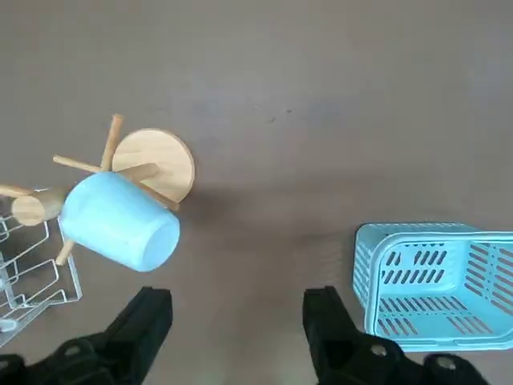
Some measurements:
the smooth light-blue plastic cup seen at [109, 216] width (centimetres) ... 6.9
